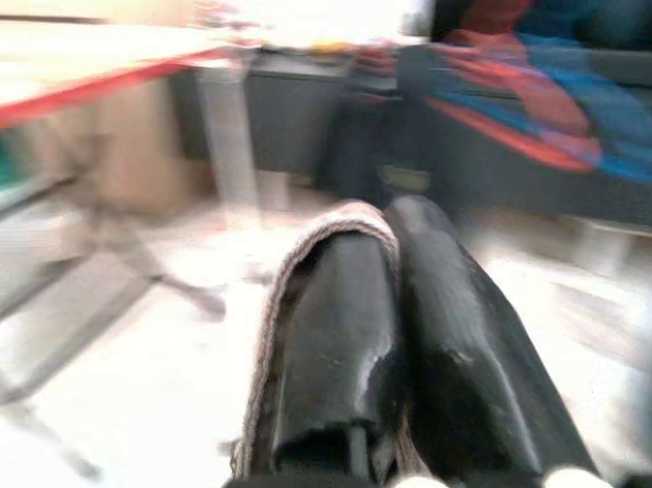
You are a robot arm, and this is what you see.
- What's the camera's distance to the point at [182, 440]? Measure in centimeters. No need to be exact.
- 84 centimeters.
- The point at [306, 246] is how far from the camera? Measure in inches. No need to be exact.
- 3 inches.
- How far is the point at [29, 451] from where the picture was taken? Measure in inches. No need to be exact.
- 31 inches.
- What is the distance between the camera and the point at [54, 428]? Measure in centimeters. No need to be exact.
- 84 centimeters.
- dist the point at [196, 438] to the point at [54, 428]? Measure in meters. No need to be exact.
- 0.28 meters.
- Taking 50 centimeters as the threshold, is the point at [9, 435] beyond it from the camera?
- Yep.
